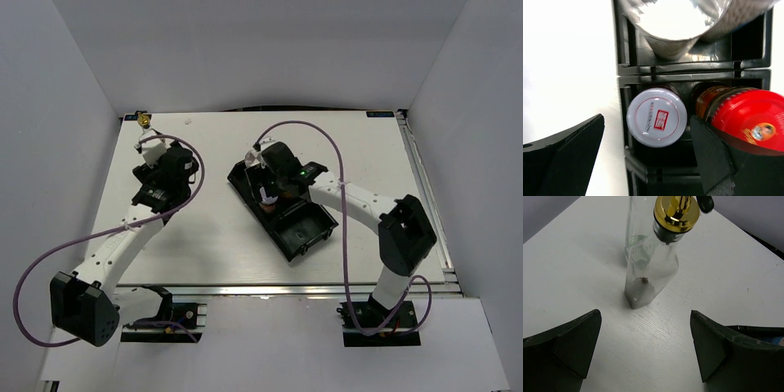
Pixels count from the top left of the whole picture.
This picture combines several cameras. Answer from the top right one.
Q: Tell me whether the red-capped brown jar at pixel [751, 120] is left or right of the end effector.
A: Right!
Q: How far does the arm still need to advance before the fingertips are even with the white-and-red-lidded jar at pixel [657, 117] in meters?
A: Something like 0.007 metres.
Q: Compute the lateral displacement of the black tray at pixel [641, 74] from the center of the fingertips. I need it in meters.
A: 0.008 metres to the left, approximately.
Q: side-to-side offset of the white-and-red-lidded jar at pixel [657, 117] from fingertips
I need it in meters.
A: About 0.010 metres to the right.
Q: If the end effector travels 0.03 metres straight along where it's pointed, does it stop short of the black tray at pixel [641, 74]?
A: Yep
